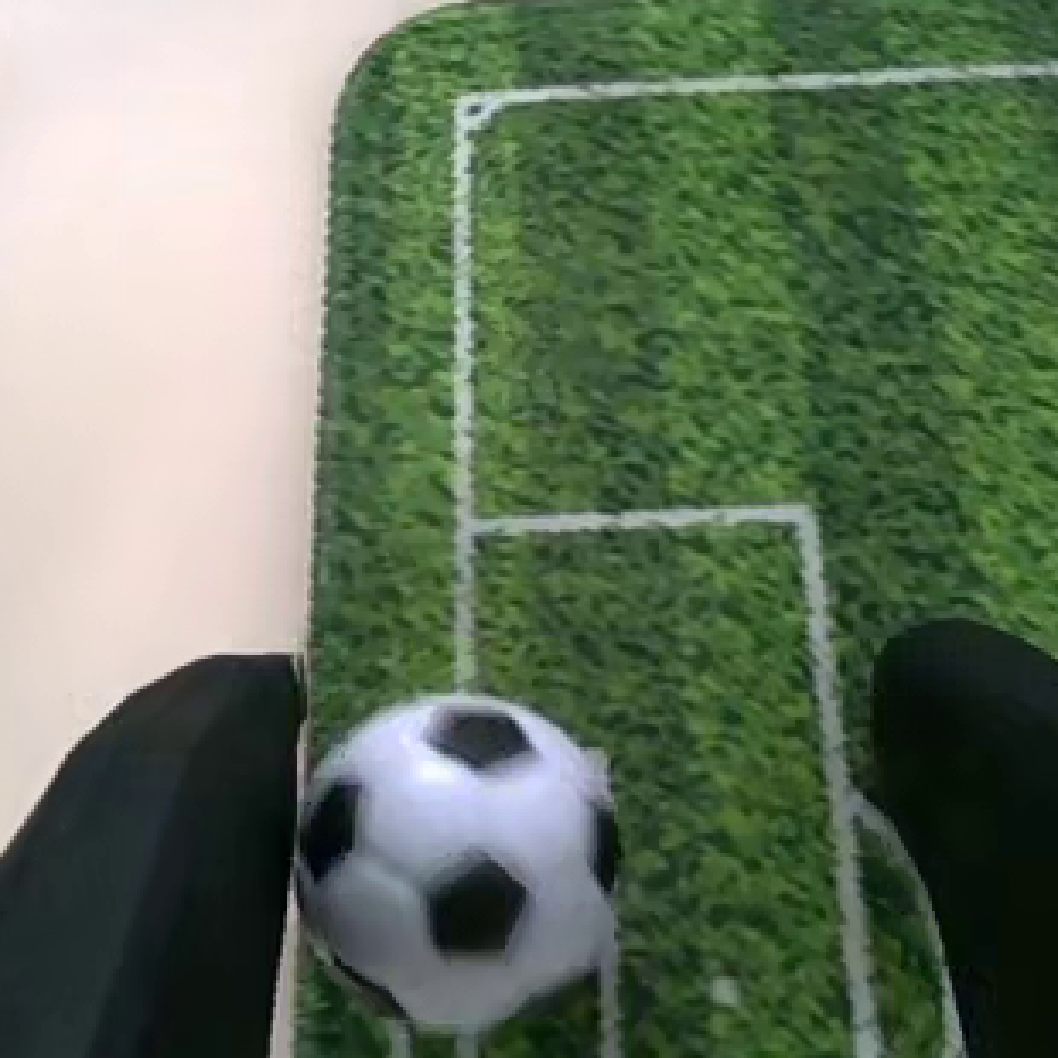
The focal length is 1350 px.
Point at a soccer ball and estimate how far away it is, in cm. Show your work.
Pixel: (459, 865)
Opposite edges: (455, 697), (455, 1028)
Size in pixels = 1028 - 697 = 331 px
Physical size ≈ 2.3 cm
Depth = focal length · physical size / size in pixels = 1350 · 2.3 / 331 = 9.4 cm
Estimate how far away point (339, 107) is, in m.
0.14
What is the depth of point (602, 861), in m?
0.10
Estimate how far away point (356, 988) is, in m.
0.10
